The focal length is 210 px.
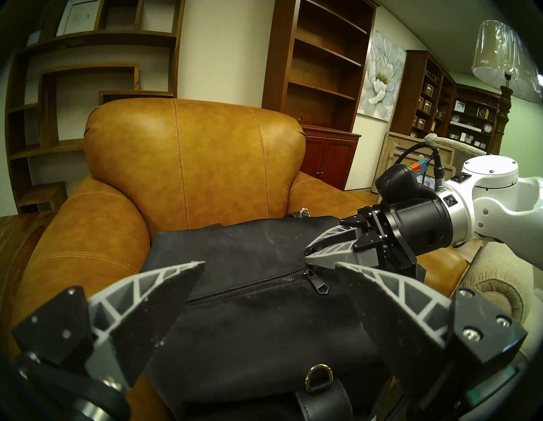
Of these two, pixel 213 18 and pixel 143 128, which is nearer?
pixel 143 128

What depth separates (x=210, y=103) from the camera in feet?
2.274

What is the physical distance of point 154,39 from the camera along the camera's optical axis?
3.353ft

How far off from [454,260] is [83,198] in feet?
3.268

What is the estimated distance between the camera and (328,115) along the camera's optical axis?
2050mm

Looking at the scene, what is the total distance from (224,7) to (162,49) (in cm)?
55.2

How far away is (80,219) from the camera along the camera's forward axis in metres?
0.385

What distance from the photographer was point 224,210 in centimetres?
66.1

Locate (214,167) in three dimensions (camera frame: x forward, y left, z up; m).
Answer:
(0.641, 0.174, 0.130)

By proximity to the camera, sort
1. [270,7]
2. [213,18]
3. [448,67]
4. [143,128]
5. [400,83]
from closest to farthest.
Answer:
[143,128]
[213,18]
[270,7]
[400,83]
[448,67]

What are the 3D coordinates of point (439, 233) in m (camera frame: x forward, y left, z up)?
(0.206, -0.187, -0.026)

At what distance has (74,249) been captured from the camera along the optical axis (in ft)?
1.013

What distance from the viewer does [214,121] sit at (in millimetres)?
659

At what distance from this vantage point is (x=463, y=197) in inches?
7.75

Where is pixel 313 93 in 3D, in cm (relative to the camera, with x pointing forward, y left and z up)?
(183.2, -40.5, 106.9)

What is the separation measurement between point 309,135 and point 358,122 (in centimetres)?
114.7

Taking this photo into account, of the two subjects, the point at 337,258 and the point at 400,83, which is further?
the point at 400,83

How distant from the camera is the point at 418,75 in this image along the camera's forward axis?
7.320 feet

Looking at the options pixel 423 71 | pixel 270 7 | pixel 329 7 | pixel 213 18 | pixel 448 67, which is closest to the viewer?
pixel 213 18

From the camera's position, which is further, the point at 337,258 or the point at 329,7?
the point at 329,7

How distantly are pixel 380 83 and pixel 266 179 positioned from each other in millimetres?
2417

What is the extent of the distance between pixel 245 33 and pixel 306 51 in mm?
522

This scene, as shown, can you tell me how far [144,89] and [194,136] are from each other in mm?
1063
